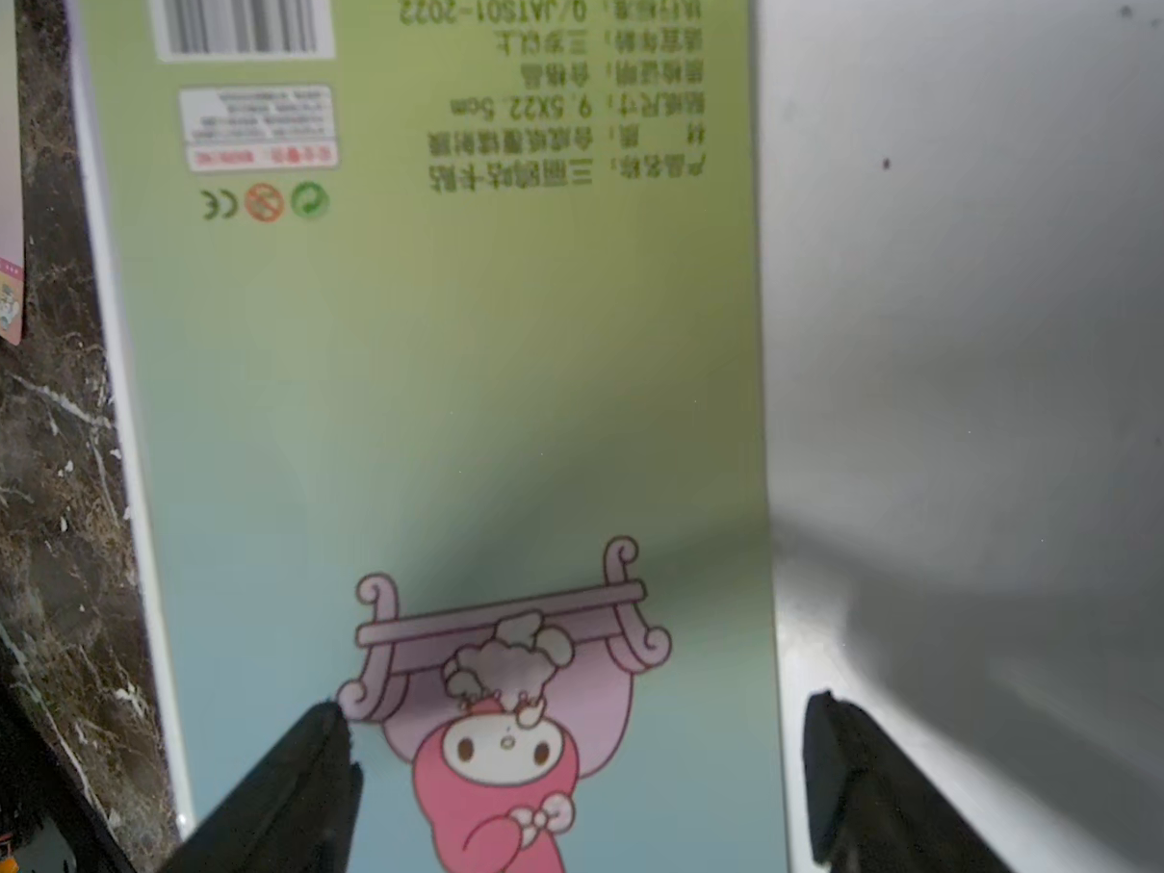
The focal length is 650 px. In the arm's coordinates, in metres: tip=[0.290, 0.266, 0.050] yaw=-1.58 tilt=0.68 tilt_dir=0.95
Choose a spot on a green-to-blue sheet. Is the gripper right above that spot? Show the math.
Green-to-blue sheet: at (440, 323)
Going straight down, the gripper lands at: (609, 698)
Gap right in the image ~ -0.019 m
Gap up in the image ~ 0.055 m
Image right, in the arm's axes = (cos(yaw), sin(yaw)) = (cos(-1.58), sin(-1.58)) = (-0.009, -1.000)
Image up, in the arm's axes = (-sin(yaw), cos(yaw)) = (1.000, -0.009)
Move = gap right * image right + gap up * image up = -0.019 * (-0.009, -1.000) + 0.055 * (1.000, -0.009) = (0.055, 0.019) m
New position = tip + move = (0.290, 0.266) + (0.055, 0.019) = (0.345, 0.285) m
Length of the move = sqrt(0.055**2 + 0.019**2) = 0.058 m
Lined up (within 0.02 m)? 0.058 >= 0.02, so no
